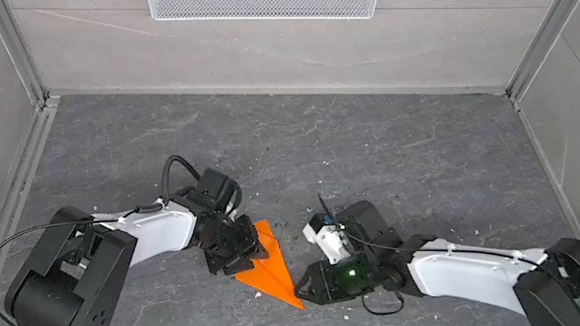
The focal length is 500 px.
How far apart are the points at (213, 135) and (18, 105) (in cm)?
47.5
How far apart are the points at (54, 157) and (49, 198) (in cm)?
11.1
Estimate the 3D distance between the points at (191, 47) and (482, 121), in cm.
71.3
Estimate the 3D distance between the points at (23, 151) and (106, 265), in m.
0.80
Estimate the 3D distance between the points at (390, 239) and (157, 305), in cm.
43.1
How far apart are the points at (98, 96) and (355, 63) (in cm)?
63.5
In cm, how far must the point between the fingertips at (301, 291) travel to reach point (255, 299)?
8.5
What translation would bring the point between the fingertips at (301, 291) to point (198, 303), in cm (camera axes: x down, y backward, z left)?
2.3, -0.7, 18.4
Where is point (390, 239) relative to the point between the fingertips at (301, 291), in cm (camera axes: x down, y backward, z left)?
-12.2, 14.6, -12.0
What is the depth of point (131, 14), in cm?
109.6
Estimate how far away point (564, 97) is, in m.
1.10
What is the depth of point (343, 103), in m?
1.22
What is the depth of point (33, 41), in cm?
115.6
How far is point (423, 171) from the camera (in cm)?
109.2
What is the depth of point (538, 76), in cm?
121.1
